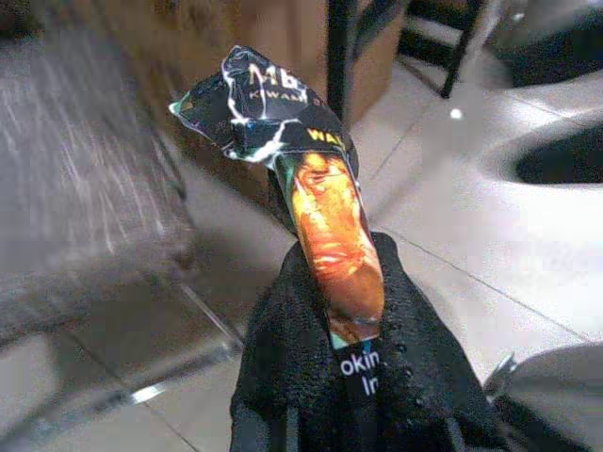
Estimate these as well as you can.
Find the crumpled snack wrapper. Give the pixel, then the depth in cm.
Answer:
(301,179), 6.8cm
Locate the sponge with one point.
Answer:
I can't see the sponge here.
